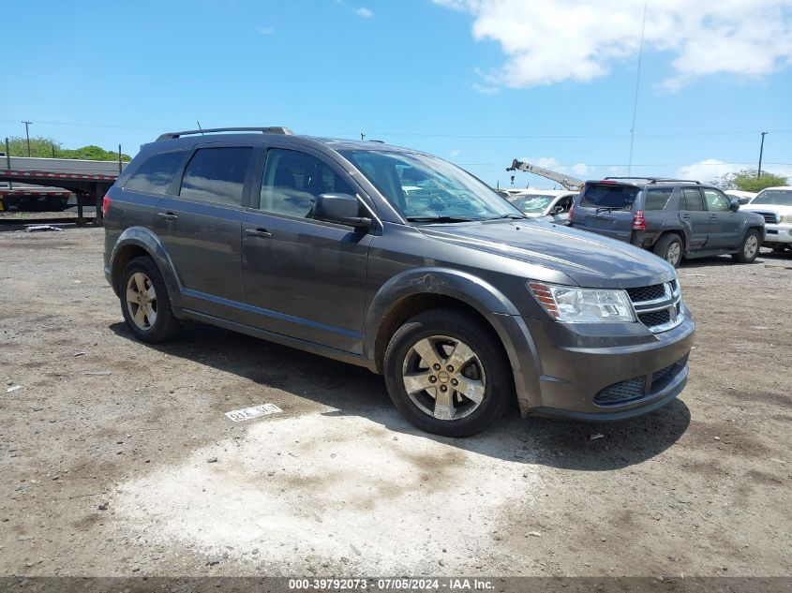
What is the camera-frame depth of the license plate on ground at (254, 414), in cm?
432.4
